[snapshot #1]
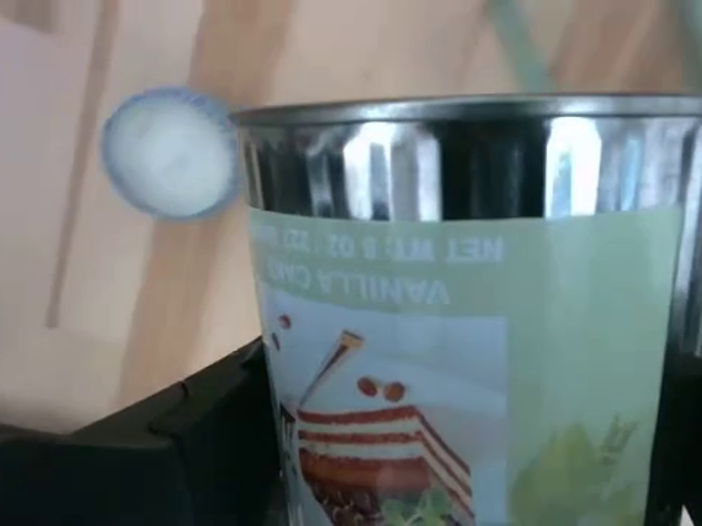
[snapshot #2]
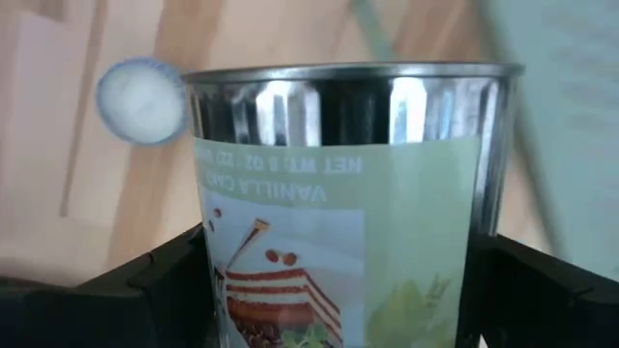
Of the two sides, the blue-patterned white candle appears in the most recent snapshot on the left.
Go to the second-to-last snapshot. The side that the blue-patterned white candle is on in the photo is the left.
